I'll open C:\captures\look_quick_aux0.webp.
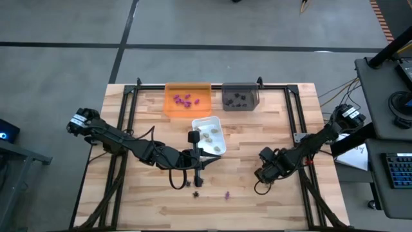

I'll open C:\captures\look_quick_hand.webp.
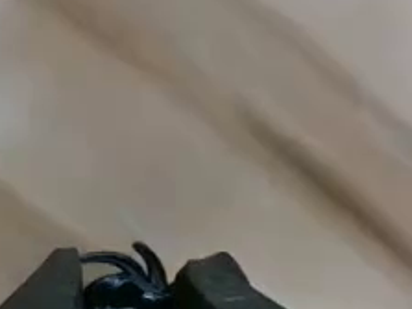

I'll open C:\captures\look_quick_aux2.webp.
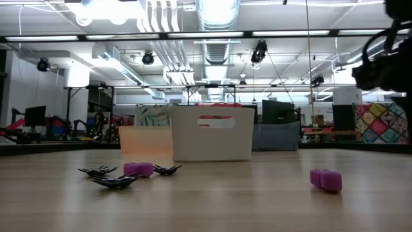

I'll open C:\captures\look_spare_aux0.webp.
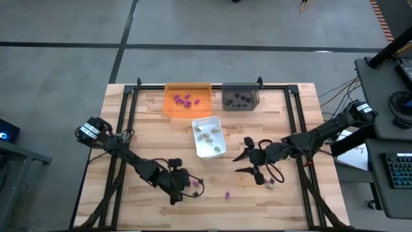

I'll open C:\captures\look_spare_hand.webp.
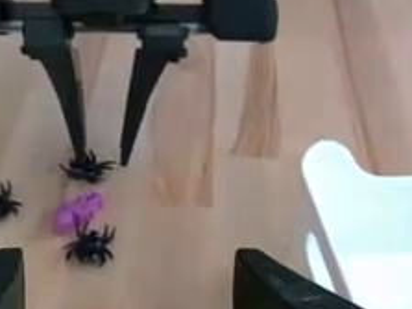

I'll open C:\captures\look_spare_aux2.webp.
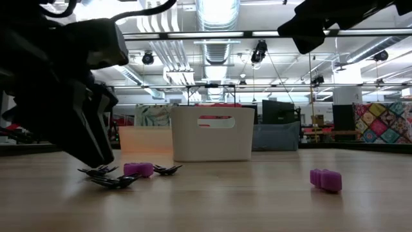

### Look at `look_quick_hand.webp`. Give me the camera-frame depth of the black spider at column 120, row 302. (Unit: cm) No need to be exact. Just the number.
11

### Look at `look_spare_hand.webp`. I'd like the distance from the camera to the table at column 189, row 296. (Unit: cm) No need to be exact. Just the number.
31

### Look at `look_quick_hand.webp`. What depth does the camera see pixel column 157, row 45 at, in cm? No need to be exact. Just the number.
12

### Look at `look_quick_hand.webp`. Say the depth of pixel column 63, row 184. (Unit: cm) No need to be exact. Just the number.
12

